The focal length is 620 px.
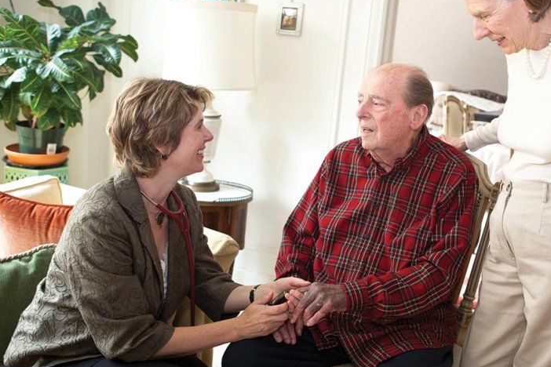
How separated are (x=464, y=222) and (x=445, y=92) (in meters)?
4.54

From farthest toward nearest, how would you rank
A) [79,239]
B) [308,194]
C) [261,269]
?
[261,269], [308,194], [79,239]

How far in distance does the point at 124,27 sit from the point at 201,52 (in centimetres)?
113

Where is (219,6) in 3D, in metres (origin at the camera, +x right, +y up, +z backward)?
(-0.26, 0.84, -2.92)

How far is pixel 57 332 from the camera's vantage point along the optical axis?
1.48m

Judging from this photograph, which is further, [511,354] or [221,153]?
[221,153]

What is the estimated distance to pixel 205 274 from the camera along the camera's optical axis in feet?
5.72

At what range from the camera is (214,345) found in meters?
1.54

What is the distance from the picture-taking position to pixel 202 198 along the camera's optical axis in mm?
3005

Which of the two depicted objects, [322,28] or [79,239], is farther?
[322,28]

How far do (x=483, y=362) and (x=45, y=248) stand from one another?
1249mm

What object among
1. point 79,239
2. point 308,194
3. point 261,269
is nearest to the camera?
point 79,239

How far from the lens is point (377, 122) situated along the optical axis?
175cm

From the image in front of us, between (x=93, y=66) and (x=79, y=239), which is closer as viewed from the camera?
(x=79, y=239)

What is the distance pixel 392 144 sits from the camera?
5.76 feet

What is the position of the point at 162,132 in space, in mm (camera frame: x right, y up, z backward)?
(-272, 125, -1513)

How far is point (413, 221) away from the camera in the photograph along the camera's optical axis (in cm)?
172

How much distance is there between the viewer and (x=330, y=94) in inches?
127

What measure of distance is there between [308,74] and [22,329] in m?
2.12

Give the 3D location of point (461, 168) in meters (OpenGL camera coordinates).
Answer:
(0.53, 0.04, -1.73)

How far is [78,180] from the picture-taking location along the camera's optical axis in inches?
161

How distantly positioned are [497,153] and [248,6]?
200 centimetres

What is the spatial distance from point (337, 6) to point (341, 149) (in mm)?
1473
